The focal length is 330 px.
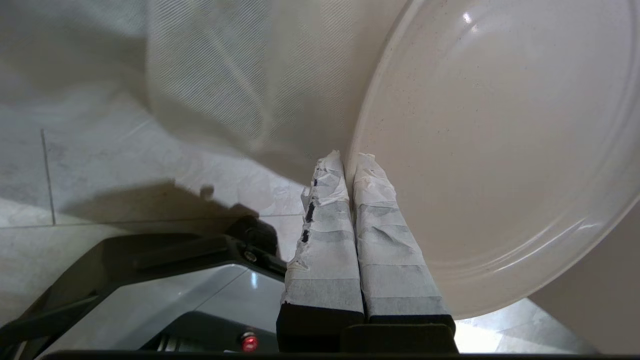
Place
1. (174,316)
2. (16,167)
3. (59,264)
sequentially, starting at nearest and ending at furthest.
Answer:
(174,316) → (16,167) → (59,264)

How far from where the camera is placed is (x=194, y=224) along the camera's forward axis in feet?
2.257

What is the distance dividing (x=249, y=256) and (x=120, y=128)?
32.0 cm

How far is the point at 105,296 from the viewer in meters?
0.414

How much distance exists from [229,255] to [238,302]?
76 mm

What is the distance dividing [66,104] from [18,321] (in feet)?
1.047

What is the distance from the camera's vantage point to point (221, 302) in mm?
468

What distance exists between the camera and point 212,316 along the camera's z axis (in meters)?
0.474

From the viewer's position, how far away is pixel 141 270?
0.434 meters

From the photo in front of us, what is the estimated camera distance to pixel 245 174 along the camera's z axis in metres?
0.689

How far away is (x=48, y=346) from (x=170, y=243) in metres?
0.213

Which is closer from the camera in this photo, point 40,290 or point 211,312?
point 211,312

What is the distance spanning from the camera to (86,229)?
60.0cm

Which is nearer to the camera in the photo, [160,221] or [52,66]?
[52,66]

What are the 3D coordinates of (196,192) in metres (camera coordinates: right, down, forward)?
(-0.259, 0.017, 0.665)

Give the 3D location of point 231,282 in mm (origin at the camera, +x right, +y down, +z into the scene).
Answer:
(-129, 140, 461)

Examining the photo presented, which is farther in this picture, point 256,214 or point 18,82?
point 256,214

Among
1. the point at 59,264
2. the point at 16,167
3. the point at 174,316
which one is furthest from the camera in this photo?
the point at 59,264

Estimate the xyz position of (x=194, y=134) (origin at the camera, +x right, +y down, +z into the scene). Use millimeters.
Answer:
(-240, -95, 607)

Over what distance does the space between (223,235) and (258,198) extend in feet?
0.746

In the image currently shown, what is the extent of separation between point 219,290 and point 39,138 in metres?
0.386

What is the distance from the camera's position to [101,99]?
1.719 ft

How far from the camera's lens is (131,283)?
1.376 feet
